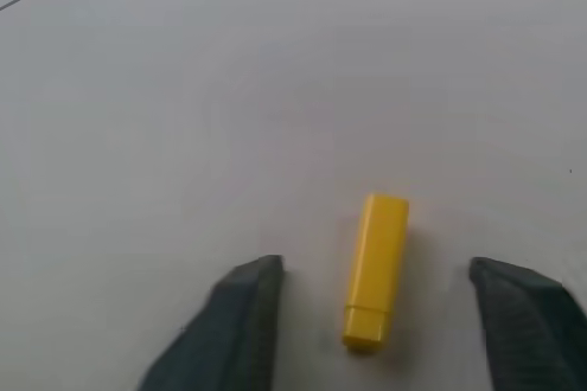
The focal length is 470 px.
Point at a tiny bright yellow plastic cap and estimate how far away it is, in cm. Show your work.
Pixel: (375, 268)
Edges: (362, 352), (388, 196)
Span in pixels = √((388 − 362)² + (352 − 196)²) = 158 px
Real span ≈ 3.4 cm
Depth = focal length × real span ÷ span in pixels = 470 × 3.4 ÷ 158 = 10.1 cm
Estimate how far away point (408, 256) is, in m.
0.107
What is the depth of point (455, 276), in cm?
10.4
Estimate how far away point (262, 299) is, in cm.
8.5
